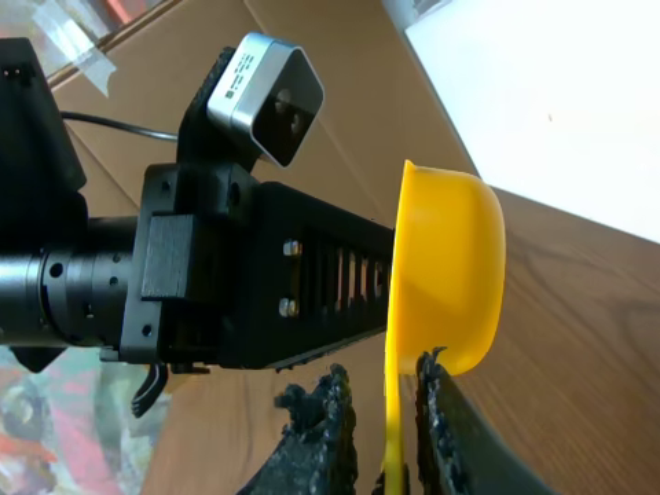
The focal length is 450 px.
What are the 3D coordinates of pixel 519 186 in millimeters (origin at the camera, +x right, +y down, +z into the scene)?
(336, -109, 767)

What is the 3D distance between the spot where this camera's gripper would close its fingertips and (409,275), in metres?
0.04

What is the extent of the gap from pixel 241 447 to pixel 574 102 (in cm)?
63.4

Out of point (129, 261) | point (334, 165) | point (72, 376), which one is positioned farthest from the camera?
point (72, 376)

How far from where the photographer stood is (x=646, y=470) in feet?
1.03

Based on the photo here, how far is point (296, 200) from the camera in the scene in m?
0.16

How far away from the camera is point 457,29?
2.151 ft

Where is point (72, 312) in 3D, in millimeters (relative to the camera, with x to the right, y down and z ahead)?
(-96, 24, 175)

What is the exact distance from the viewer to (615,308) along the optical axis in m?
0.45

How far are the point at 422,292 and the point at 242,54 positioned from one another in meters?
0.12

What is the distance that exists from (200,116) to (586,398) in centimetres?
40.5

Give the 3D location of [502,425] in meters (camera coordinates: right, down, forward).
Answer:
(0.169, 0.174, 0.422)

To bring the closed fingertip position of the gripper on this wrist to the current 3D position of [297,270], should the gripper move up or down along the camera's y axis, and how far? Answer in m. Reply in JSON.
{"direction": "up", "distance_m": 0.026}

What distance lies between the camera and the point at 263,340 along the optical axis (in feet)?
0.50

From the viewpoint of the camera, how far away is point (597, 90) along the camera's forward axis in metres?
0.45

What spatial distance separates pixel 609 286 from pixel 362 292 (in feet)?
1.46

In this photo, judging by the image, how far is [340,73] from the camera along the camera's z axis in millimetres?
834

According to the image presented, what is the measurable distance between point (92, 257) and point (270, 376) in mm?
641

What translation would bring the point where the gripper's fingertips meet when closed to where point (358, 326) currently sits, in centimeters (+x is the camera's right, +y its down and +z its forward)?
(0.2, -0.7, 6.2)

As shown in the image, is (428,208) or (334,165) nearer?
(428,208)

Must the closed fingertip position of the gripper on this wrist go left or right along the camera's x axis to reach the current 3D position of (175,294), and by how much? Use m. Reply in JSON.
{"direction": "left", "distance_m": 0.053}

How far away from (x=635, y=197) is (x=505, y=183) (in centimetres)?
34.3

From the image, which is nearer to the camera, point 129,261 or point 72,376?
point 129,261

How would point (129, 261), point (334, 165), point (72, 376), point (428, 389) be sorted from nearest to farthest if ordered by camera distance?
point (428, 389), point (129, 261), point (334, 165), point (72, 376)

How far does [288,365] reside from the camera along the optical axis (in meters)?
0.17

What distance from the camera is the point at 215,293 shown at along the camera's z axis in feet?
0.48

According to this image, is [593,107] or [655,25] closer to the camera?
[655,25]
